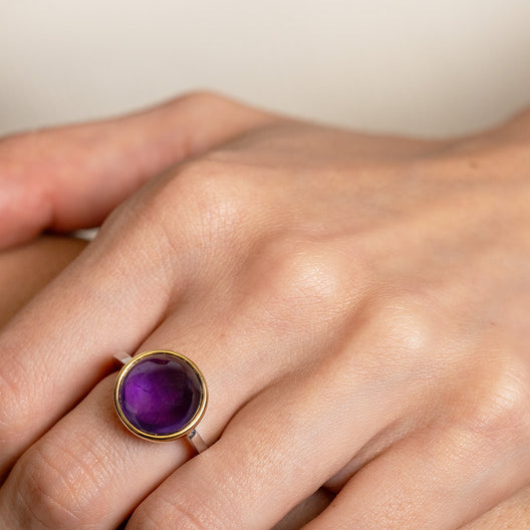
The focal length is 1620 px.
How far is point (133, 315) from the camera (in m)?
0.254
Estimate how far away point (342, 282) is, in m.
0.254
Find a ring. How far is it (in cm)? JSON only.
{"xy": [161, 396], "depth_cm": 24.2}
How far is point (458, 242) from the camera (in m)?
0.270
